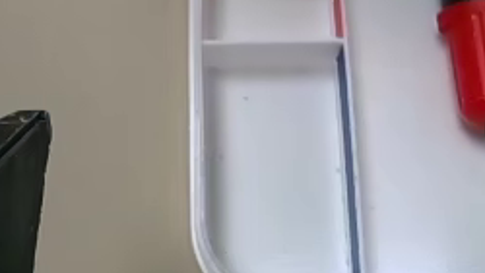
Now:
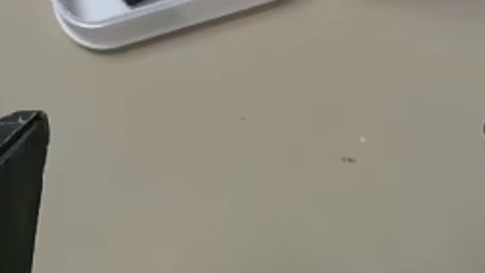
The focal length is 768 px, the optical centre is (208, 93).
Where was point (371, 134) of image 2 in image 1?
out of view
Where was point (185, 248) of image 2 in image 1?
out of view
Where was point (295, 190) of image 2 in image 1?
out of view
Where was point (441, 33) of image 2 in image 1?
out of view
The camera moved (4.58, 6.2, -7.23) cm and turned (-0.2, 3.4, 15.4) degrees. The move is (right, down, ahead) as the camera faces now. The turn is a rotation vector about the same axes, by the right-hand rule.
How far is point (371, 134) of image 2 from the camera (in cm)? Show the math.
Same point in image 1: out of view, so can't triangulate
Depth ≈ 23.7 cm
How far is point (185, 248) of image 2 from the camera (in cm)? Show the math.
Same point in image 1: out of view, so can't triangulate
Depth ≈ 22.8 cm
